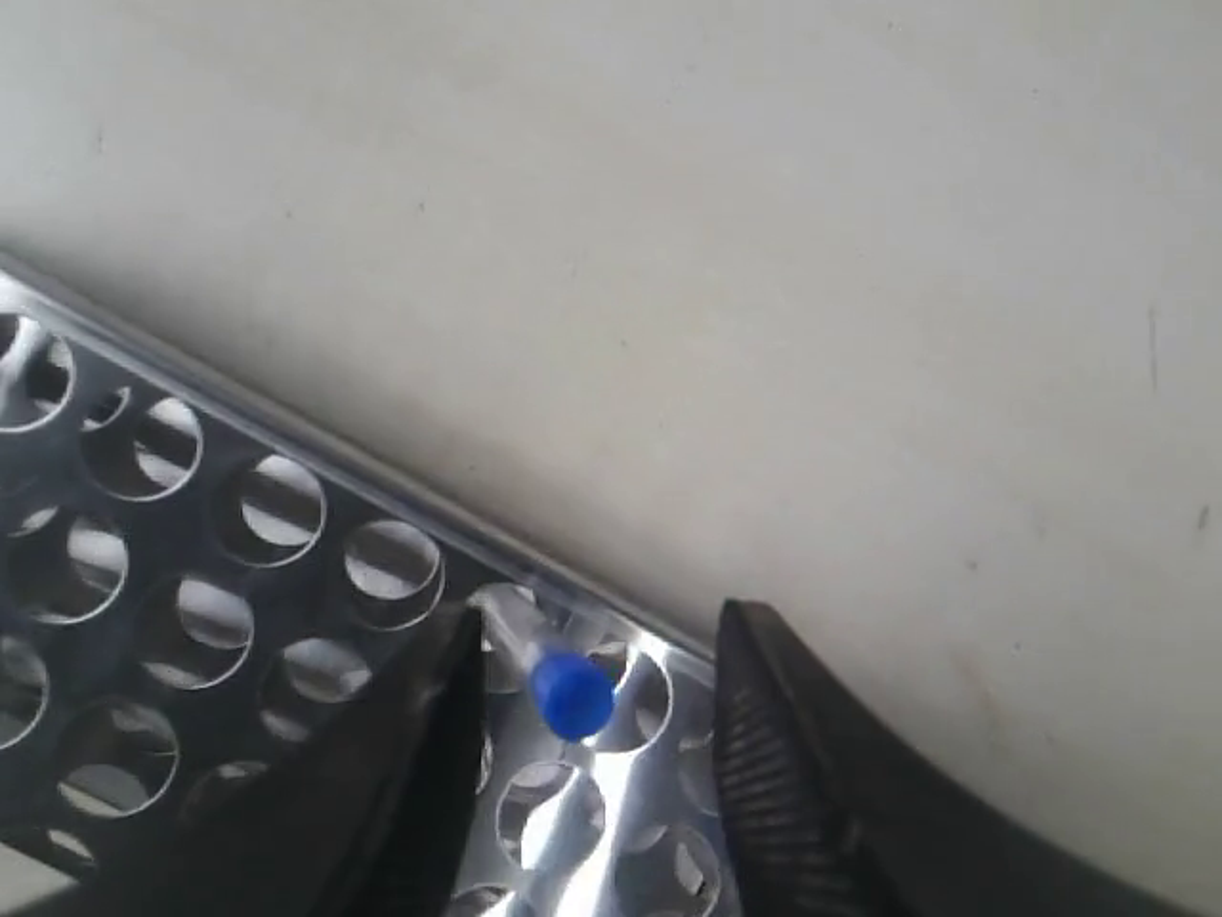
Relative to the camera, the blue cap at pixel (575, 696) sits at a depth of 6 inches.
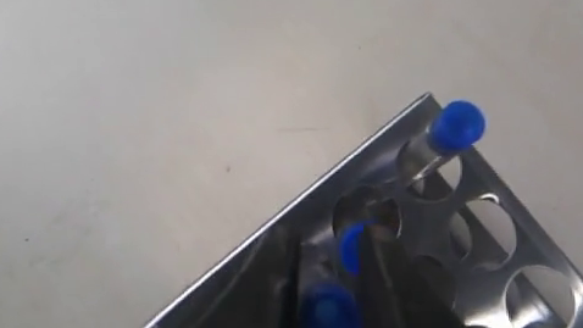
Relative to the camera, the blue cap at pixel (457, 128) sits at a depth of 6 inches.
